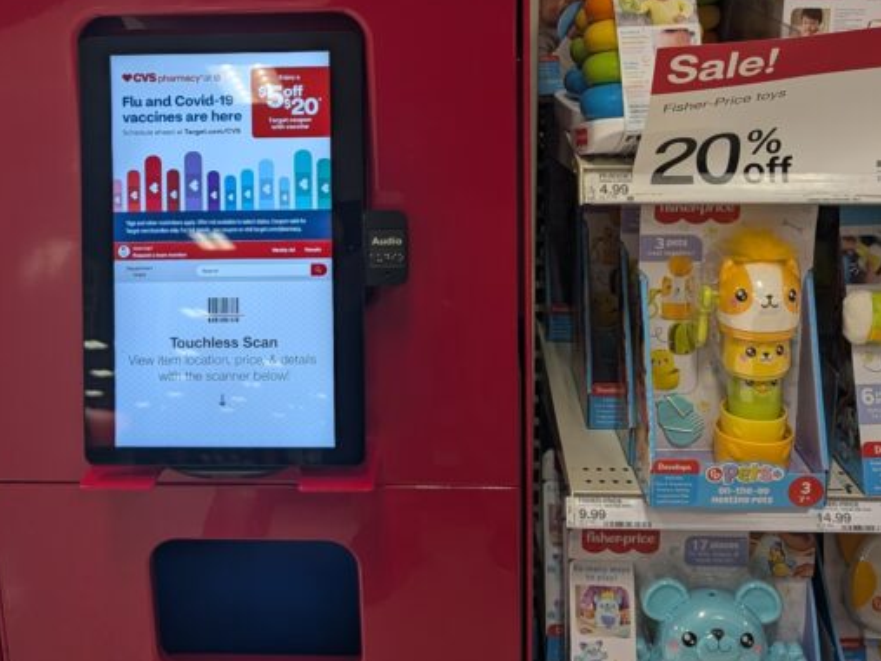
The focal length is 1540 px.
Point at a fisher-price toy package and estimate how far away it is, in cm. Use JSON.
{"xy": [728, 360], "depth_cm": 113.2}
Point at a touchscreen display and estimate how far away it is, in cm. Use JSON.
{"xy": [223, 249], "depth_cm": 107.3}
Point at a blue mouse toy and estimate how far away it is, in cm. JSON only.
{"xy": [715, 658], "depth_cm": 120.5}
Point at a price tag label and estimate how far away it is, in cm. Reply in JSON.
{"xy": [812, 115], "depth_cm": 106.2}
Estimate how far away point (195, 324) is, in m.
1.079
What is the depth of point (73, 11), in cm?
106.8
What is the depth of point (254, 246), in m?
1.069
